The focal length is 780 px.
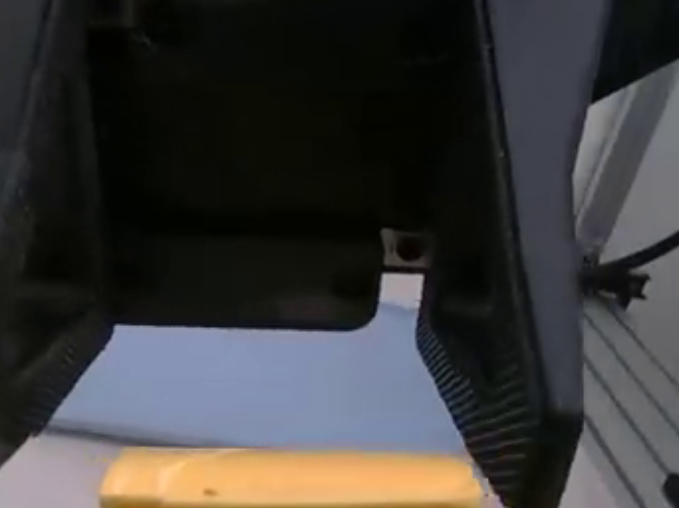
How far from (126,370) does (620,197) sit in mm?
632

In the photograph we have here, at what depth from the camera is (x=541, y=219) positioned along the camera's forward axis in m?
0.088

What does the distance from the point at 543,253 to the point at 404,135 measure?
6.0 cm

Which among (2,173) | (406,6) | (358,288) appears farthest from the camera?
(358,288)

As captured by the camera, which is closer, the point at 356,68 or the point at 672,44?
the point at 356,68

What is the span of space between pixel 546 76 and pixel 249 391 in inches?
19.95

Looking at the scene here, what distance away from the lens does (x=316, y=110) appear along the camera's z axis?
13.6cm

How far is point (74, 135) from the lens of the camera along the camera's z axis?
0.368 feet

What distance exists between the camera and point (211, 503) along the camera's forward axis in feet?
0.199

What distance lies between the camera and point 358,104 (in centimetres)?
13.6

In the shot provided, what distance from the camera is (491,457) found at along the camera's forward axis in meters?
0.088

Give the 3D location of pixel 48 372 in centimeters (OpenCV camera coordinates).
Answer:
(-3.9, 1.6, 9.9)

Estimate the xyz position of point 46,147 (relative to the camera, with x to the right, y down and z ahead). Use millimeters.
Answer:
(-37, -13, 97)

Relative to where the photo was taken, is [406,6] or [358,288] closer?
[406,6]

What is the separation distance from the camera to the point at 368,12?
12.9cm

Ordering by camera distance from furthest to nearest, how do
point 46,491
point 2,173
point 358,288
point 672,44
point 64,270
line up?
1. point 46,491
2. point 672,44
3. point 358,288
4. point 64,270
5. point 2,173

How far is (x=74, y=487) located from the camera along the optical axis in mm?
450

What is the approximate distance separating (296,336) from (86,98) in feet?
1.884

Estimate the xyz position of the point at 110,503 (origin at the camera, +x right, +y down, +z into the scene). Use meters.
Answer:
(-0.019, 0.020, 0.060)

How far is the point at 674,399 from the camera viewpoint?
699 mm

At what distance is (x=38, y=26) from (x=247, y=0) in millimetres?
37

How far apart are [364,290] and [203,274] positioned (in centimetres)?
3.1
